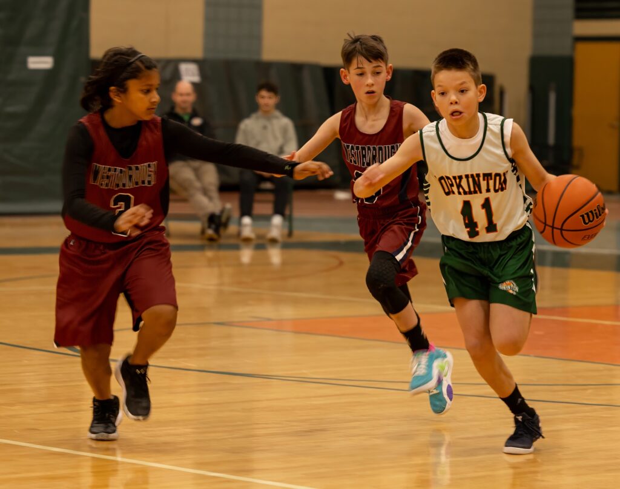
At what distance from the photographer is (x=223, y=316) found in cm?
1242

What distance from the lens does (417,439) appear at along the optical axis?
7.42 meters

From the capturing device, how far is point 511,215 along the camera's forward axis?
23.8 ft

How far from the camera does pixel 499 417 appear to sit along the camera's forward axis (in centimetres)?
803

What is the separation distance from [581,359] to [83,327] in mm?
3750

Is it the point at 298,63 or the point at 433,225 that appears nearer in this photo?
the point at 433,225

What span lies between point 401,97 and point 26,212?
903cm

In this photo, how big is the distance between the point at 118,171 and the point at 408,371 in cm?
280

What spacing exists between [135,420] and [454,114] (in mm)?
1667

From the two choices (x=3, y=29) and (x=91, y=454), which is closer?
(x=91, y=454)

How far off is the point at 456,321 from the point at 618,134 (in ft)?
76.2

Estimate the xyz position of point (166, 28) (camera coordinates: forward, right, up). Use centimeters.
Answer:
(2961, -213, 321)

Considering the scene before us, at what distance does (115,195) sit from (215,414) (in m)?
1.16

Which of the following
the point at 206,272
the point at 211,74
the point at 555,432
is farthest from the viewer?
the point at 211,74

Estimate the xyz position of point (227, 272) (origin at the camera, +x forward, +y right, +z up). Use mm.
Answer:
(16075, -665, -227)

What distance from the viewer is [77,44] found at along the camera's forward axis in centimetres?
2451

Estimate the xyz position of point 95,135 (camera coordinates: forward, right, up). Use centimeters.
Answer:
(724, -78, 39)

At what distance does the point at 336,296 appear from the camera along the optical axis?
1405cm

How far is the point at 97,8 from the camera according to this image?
28.5 m

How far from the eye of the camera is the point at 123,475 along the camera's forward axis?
6421 millimetres

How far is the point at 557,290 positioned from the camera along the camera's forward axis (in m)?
14.8

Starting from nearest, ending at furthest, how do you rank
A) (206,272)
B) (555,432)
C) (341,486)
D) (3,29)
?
(341,486) < (555,432) < (206,272) < (3,29)

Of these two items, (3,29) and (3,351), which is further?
(3,29)
